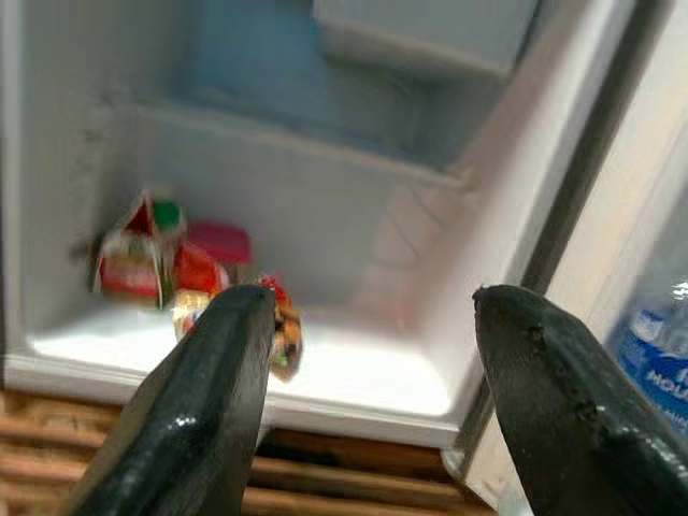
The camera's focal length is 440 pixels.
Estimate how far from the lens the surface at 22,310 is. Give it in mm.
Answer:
314 mm.
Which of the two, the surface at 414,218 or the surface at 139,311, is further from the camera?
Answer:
The surface at 414,218.
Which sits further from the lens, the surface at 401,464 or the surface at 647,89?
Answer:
The surface at 401,464.
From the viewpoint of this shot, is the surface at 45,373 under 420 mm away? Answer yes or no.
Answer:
Yes.
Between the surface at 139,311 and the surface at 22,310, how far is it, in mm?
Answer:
95 mm.
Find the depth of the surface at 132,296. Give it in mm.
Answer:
399 mm.
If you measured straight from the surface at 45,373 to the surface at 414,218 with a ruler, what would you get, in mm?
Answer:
385 mm.
